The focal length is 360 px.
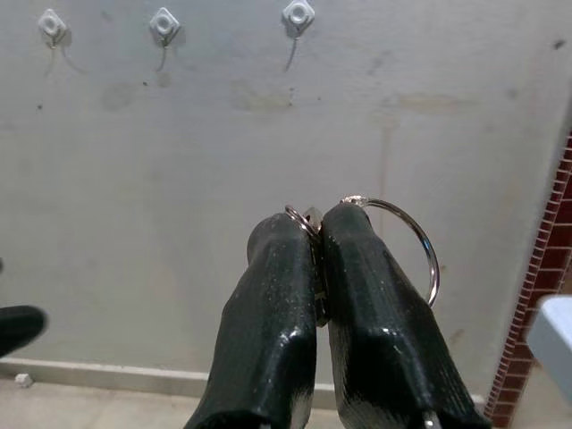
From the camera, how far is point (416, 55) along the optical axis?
24.61 inches

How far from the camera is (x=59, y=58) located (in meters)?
0.728

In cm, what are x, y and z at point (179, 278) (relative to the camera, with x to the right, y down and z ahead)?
(-26.6, 16.8, 90.1)

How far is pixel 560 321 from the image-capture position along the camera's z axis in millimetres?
288

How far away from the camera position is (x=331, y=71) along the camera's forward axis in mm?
657

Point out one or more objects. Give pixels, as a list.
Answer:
- key ring (420,244)

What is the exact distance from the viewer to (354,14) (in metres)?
0.612

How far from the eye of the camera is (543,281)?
73.9cm

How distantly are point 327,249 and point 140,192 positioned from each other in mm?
822

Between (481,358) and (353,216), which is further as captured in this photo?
(481,358)

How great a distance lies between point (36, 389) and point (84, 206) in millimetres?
693

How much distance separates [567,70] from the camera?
0.596 m

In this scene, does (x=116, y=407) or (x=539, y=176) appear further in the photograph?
(x=116, y=407)

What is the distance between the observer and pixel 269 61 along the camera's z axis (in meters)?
0.663

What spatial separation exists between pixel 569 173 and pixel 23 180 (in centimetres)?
115.2

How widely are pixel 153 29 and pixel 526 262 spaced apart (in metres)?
0.868

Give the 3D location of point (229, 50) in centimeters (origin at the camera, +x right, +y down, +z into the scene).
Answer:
(-10.4, -29.7, 66.5)
